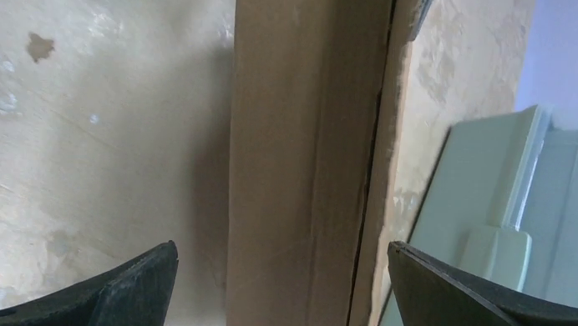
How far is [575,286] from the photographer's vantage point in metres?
0.316

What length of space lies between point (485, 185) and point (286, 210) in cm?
34.6

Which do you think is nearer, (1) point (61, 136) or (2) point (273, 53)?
(2) point (273, 53)

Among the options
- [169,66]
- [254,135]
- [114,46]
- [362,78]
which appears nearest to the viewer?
[362,78]

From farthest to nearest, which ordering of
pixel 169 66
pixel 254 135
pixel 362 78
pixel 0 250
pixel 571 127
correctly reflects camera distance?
pixel 571 127 → pixel 169 66 → pixel 0 250 → pixel 254 135 → pixel 362 78

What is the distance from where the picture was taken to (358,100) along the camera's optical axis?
0.393 feet

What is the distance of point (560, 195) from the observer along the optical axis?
0.362 meters

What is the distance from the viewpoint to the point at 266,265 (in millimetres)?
150

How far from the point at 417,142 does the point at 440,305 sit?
384mm

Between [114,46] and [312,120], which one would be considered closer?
[312,120]

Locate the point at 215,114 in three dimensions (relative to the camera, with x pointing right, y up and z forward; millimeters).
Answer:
(-57, 37, 282)

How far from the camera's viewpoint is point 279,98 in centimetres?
13.4

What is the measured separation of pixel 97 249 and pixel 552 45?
0.790 metres

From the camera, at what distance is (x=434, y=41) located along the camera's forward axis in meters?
0.469

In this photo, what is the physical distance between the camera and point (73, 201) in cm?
22.4

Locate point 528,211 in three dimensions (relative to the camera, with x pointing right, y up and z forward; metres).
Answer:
(0.248, -0.050, 0.372)

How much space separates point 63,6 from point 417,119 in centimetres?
37.9

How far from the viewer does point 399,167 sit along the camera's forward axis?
0.434 meters

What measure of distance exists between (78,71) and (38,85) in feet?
0.079

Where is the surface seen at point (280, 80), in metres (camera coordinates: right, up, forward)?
(-0.003, 0.030, 0.132)

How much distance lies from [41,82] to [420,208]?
1.371 ft

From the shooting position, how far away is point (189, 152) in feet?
0.885

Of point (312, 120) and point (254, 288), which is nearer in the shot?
point (312, 120)
